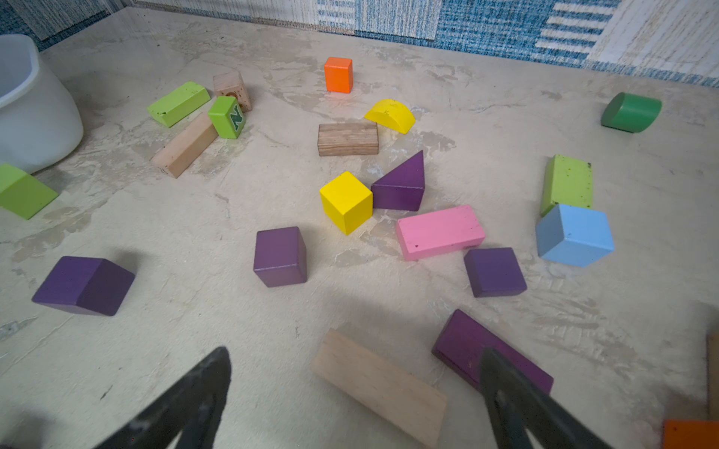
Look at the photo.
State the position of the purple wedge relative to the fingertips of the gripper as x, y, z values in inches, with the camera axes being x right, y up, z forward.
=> [1.4, 3.0, 4.0]
